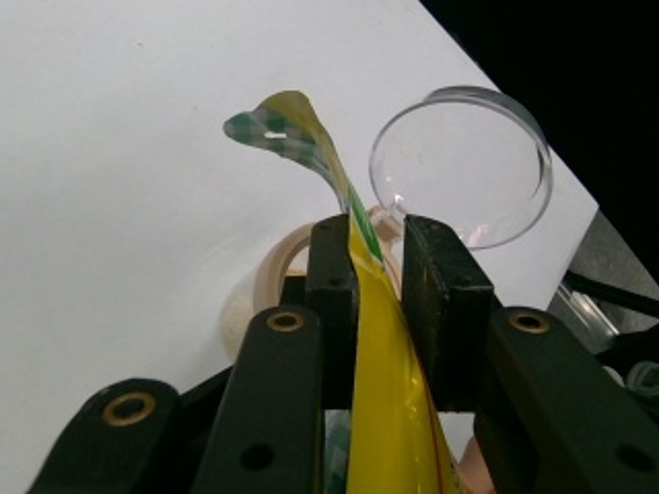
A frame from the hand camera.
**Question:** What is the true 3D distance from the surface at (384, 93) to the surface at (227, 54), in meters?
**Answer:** My estimate is 0.139m.

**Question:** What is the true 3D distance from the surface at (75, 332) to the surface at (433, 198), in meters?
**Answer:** My estimate is 0.204m.

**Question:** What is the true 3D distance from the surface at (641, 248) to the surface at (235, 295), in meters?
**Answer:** My estimate is 1.320m.

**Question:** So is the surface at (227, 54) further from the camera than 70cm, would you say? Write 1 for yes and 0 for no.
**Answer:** 0

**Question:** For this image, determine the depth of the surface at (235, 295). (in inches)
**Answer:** The camera is 11.3in from the surface at (235, 295).

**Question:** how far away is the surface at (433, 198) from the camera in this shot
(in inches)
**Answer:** It's about 8.5in away.

